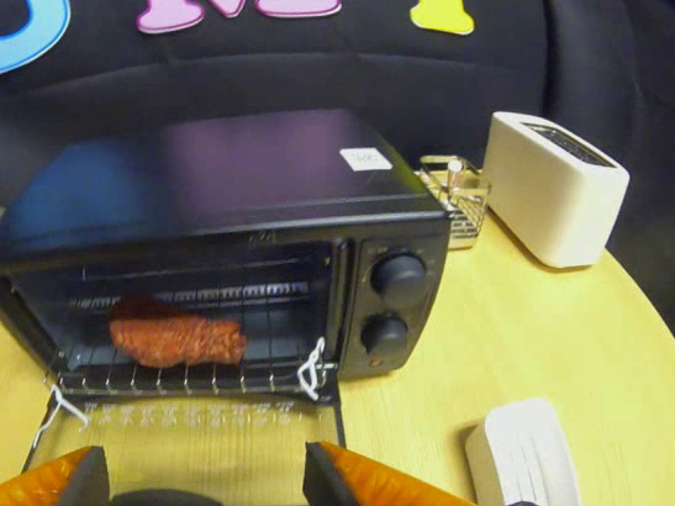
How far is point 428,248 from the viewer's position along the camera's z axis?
25.1 cm

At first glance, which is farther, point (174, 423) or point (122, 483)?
point (174, 423)

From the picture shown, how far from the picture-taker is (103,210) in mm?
238

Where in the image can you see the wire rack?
[188, 372]

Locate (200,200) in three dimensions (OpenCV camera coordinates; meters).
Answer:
(-0.086, -0.040, 0.247)

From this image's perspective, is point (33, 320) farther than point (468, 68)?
No

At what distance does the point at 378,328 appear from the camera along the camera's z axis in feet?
0.94

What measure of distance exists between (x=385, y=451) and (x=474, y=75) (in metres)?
0.83

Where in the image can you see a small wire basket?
[457, 186]

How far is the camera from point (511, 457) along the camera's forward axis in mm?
244

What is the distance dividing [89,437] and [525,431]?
0.37 meters

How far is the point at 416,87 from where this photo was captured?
75.2cm

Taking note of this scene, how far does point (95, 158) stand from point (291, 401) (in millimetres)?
306

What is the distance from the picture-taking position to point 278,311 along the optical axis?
369mm

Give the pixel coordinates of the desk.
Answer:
[558, 348]

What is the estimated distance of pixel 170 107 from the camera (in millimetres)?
638

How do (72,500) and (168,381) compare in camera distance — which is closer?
(72,500)

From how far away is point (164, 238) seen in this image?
0.705ft

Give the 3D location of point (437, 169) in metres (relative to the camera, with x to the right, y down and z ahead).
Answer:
(0.153, -0.138, 0.572)

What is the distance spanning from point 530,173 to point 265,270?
388 mm
